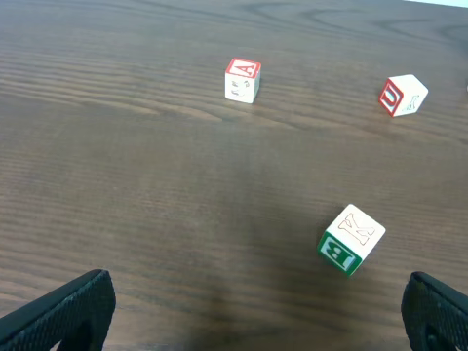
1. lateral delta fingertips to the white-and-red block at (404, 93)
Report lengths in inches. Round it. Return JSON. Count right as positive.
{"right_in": 6}
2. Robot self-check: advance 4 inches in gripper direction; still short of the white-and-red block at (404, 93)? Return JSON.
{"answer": true}
